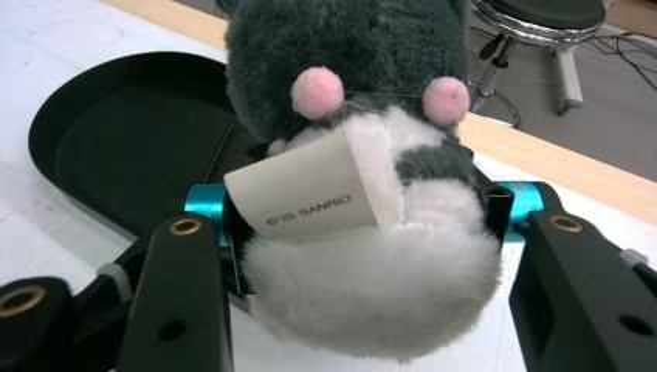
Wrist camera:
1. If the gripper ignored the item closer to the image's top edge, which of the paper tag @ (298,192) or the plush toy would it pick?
the paper tag
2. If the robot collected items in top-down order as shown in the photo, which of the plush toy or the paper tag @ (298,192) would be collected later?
the paper tag
